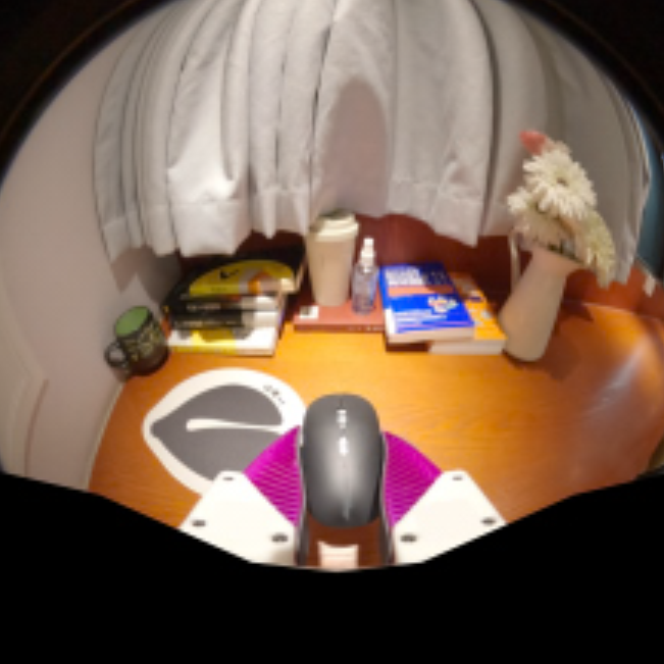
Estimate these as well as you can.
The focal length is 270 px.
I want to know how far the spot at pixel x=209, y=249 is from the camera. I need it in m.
roughly 0.302 m
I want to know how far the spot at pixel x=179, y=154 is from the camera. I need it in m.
roughly 0.242 m
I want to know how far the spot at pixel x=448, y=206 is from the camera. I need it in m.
roughly 0.340 m
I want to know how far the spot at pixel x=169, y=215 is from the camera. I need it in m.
roughly 0.282 m
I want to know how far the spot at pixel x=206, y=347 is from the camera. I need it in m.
roughly 0.431 m
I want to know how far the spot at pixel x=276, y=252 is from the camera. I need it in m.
roughly 0.522 m
